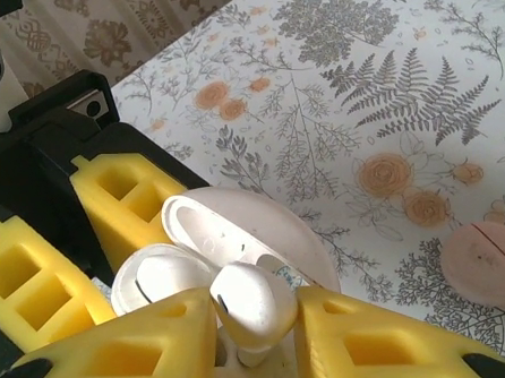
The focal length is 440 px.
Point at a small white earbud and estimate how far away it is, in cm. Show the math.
Location: (257, 305)
Edges: (236, 263), (275, 344)
Size in pixels = √((275 − 236)² + (344 − 263)²) = 90 px
Actual size ≈ 1.6 cm
Depth = focal length × actual size ÷ size in pixels = 440 × 1.6 ÷ 90 = 7.8 cm
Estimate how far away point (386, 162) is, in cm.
34.0
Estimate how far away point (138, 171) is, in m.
0.13
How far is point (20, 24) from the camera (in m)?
0.56
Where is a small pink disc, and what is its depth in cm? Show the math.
Location: (488, 259)
Edges: (478, 302), (500, 226)
Size in pixels = √((500 − 478)² + (302 − 226)²) = 79 px
Actual size ≈ 4.6 cm
Depth = focal length × actual size ÷ size in pixels = 440 × 4.6 ÷ 79 = 25.6 cm
